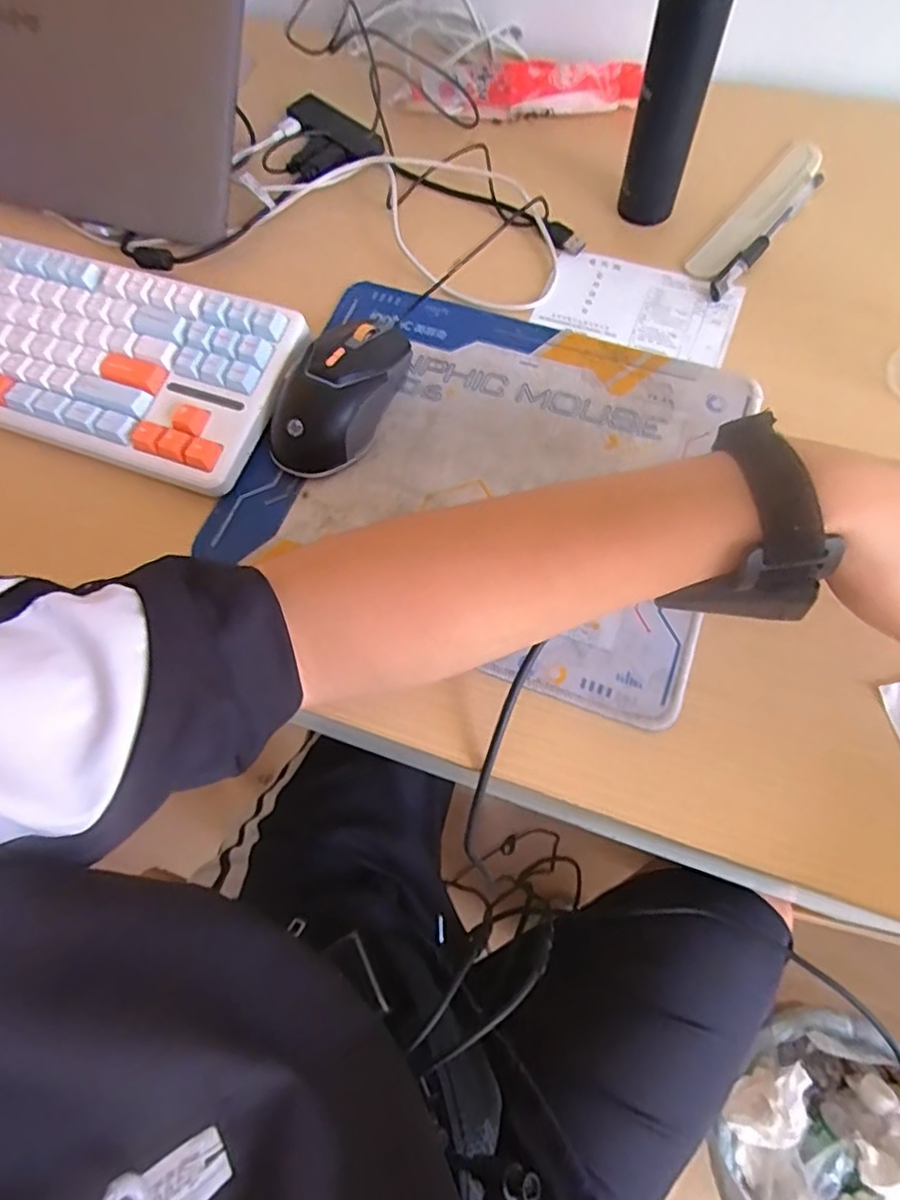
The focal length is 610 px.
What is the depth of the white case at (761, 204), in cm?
44.2
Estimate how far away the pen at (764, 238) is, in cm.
43.6
